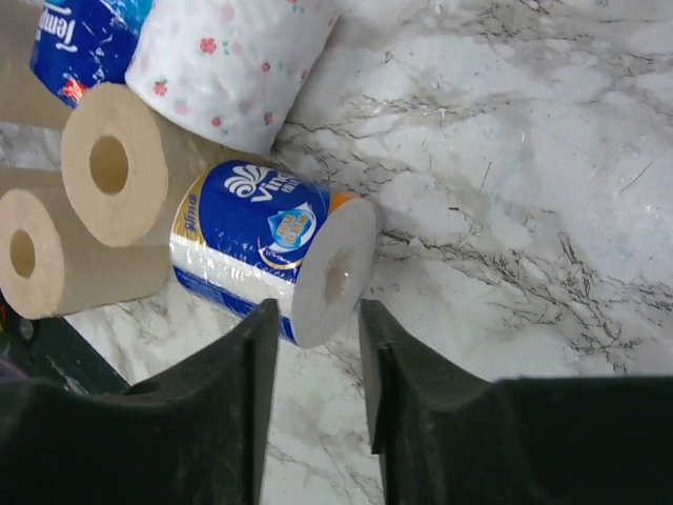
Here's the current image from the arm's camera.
Hooking the white dotted paper towel roll near column 221, row 65 and towing it rightward across the picture would take it which way, away from the centre or toward the centre?

toward the centre

Would you disagree or agree that, from the camera's view, the white dotted paper towel roll near column 221, row 65 is not on the gripper's right?

agree

